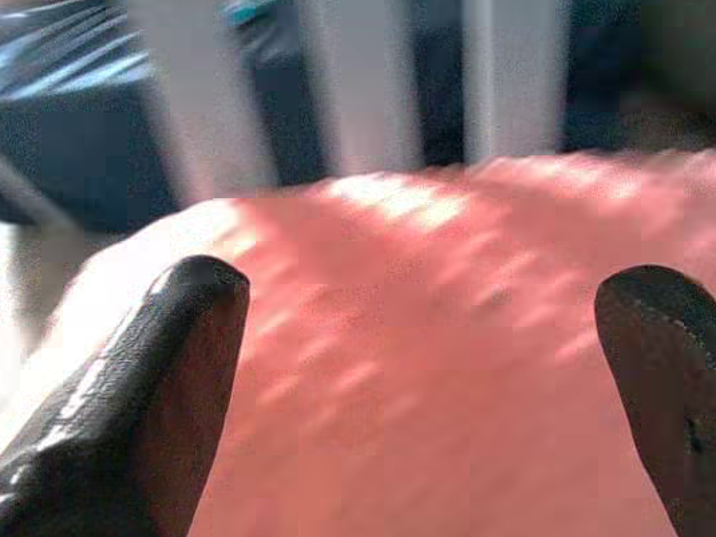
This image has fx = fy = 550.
Input: camera distance: the point at 470,245 less than the point at 3,314? (yes/no)
Output: yes
Input: depth of the point at 544,6
Output: about 0.27 m
Input: Depth to the point at 683,111, please.
Output: about 0.82 m
Input: What's the range from the camera to the point at 699,98?
Output: about 0.79 m
Input: How far from the point at 683,111 is the point at 699,98?
Output: about 0.03 m
Input: Which one is deeper in the image, the point at 362,441 or the point at 58,79?
Output: the point at 58,79
